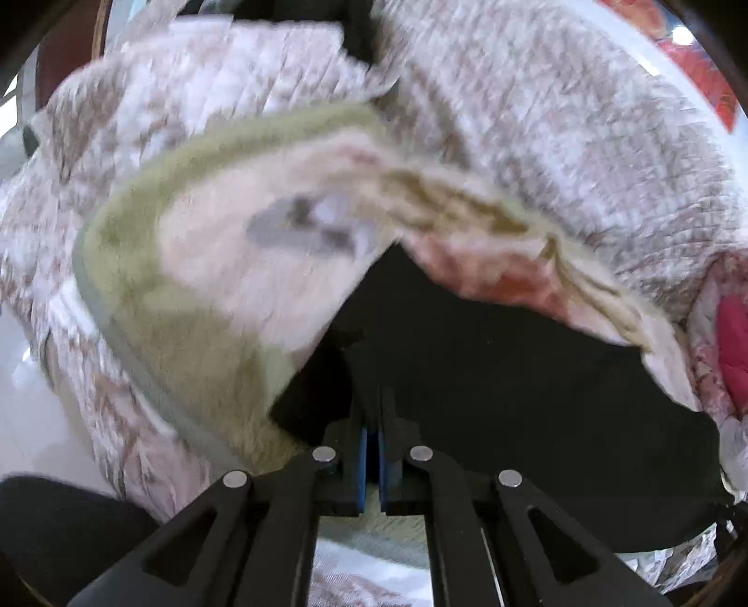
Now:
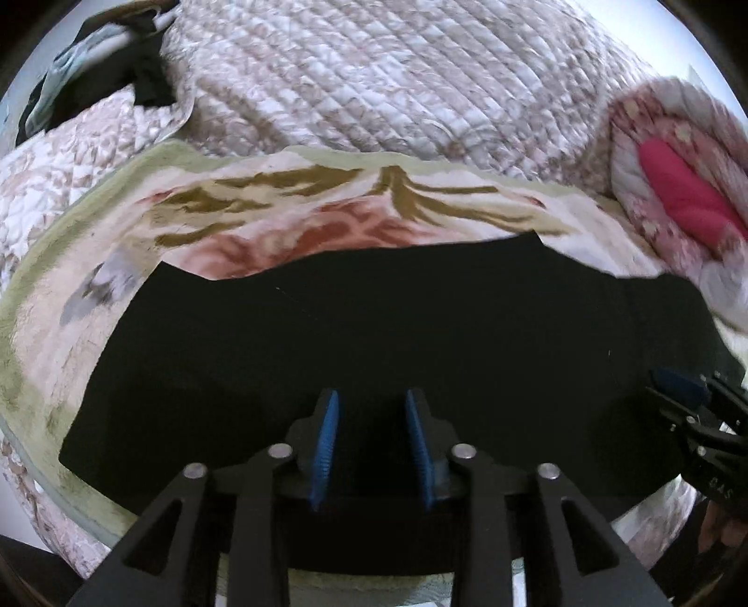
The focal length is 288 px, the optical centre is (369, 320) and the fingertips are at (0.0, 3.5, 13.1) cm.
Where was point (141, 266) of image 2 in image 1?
[381, 236]
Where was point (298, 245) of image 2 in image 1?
[497, 285]
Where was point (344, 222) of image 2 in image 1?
[530, 282]
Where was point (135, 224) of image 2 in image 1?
[346, 179]
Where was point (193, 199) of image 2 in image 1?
[414, 188]
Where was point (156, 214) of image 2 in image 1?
[383, 185]
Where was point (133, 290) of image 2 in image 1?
[370, 256]
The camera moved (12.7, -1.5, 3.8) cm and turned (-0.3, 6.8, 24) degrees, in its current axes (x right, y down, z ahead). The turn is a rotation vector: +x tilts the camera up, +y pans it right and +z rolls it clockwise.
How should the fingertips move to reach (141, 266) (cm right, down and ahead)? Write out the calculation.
Match in image 1: (381, 236)
Lens distortion: too large to triangulate
Estimated depth ≈ 16.1 cm
Right of the camera ≈ -16.9 cm
Down from the camera ≈ -4.1 cm
From the fingertips = (right, down, depth) - fingertips = (-16.9, -4.1, 16.1) - (0.0, 3.5, 13.1) = (-16.9, -7.6, 3.0) cm
Would the fingertips close on that exact spot? no
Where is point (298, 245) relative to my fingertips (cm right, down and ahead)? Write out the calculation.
Match in image 1: (497, 285)
Lens distortion: too large to triangulate
Estimated depth ≈ 22.0 cm
Right of the camera ≈ -5.6 cm
Down from the camera ≈ -6.1 cm
From the fingertips = (right, down, depth) - fingertips = (-5.6, -6.1, 22.0) - (0.0, 3.5, 13.1) = (-5.6, -9.6, 8.9) cm
Would the fingertips close on that exact spot? no
